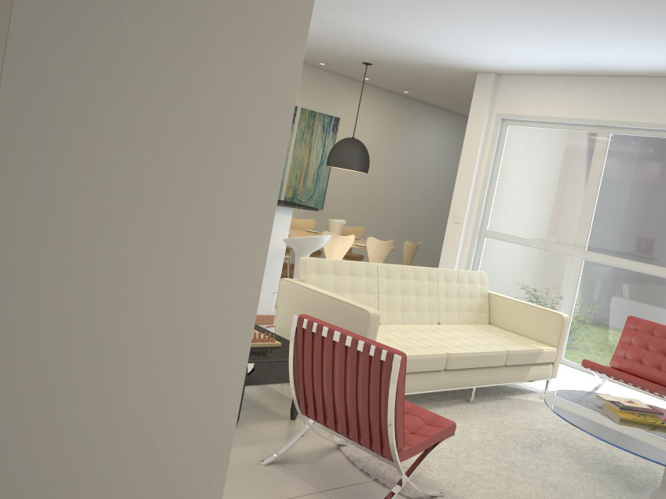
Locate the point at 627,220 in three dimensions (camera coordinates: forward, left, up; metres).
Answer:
(7.41, -3.09, 0.31)

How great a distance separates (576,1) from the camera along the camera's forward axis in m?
5.24

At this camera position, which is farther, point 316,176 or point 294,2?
point 316,176

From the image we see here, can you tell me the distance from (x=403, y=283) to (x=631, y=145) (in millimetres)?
3268

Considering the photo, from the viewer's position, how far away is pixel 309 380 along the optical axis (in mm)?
3644

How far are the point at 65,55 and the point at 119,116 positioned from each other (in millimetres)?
190

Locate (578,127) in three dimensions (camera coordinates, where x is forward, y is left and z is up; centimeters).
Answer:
(785, -275, 137)

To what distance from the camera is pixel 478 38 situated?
6972 millimetres

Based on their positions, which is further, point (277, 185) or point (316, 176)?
point (316, 176)

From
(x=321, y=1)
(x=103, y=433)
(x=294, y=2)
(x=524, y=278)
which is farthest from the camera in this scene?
(x=524, y=278)

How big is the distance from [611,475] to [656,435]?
494 mm

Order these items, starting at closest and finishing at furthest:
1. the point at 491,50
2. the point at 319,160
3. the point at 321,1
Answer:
the point at 321,1, the point at 491,50, the point at 319,160

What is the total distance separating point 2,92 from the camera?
4.86ft

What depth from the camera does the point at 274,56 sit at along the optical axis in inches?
76.2

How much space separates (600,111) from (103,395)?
7.05 m

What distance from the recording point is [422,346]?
5.25 metres

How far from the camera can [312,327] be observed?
3546 millimetres

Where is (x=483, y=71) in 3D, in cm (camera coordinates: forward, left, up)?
(858, -186, 221)

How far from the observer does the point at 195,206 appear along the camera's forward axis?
6.12 feet

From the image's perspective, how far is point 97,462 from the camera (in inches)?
71.9

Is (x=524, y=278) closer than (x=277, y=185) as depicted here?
No

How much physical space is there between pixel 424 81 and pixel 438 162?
2983 mm

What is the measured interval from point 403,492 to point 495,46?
5.04 meters
